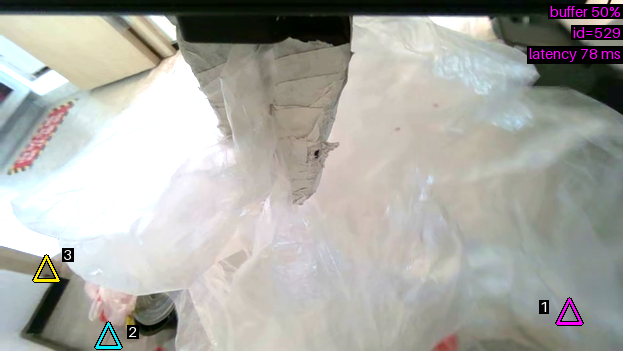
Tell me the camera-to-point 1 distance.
The camera is 43.2 centimetres from point 1.
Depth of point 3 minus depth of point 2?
Around 22.4 centimetres, I think.
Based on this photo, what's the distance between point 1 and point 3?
That's roughly 143.2 centimetres.
